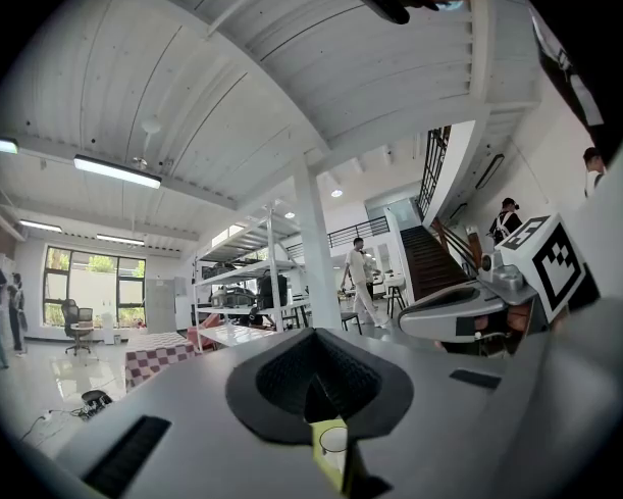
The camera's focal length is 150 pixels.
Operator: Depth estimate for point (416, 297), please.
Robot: 265.6 cm.
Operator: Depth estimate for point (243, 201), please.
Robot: 256.1 cm.
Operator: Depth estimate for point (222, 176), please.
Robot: 204.2 cm.
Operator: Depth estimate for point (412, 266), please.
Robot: 285.8 cm.
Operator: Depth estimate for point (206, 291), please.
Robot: 497.2 cm.
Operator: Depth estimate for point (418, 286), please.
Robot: 272.3 cm.
